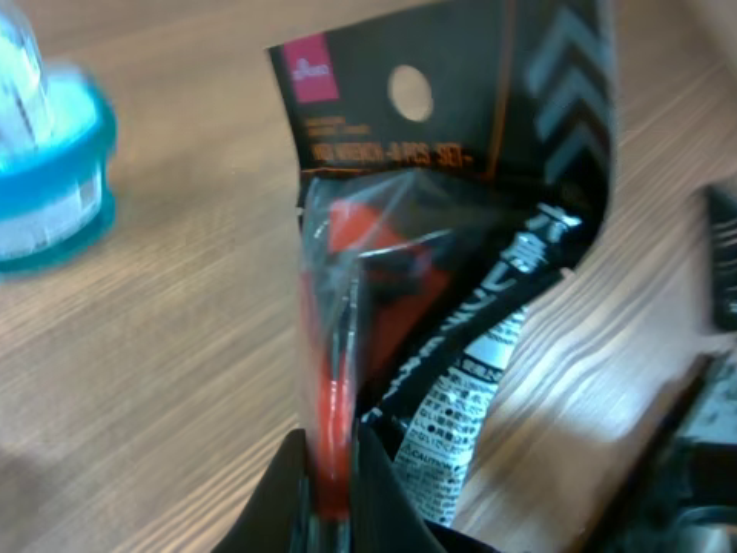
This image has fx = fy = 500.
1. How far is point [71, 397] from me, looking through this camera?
approximately 26.5 centimetres
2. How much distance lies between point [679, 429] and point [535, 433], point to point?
approximately 16.2 centimetres
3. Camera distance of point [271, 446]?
approximately 30.9 centimetres
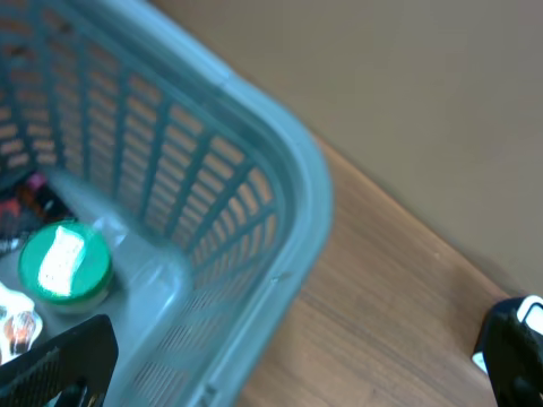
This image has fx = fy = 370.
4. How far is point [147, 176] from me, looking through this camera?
approximately 34.6 centimetres
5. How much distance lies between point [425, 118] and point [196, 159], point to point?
approximately 34.6 centimetres
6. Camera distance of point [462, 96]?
approximately 44.0 centimetres
